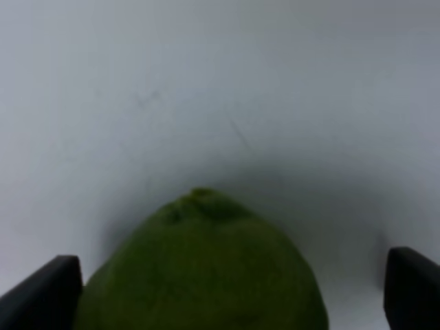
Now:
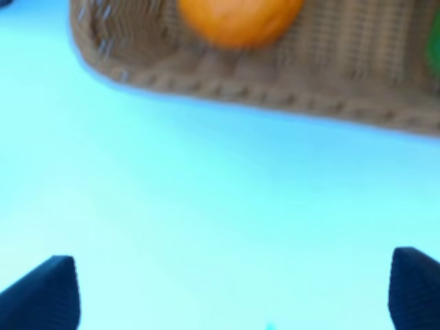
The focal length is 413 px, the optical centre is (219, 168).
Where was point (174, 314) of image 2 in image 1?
out of view
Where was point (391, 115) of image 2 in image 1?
out of view
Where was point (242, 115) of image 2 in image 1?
out of view
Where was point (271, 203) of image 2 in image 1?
out of view
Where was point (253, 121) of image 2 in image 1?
out of view
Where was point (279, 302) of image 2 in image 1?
out of view
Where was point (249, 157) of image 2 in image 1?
out of view
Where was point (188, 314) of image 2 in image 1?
out of view
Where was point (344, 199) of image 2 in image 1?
out of view
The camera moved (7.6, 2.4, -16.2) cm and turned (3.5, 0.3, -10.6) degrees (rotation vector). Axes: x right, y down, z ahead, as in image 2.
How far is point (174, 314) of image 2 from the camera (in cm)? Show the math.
In image 1: out of view, so can't triangulate
Estimated depth ≈ 28.9 cm
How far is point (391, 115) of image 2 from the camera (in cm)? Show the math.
In image 1: out of view, so can't triangulate
Estimated depth ≈ 20.1 cm
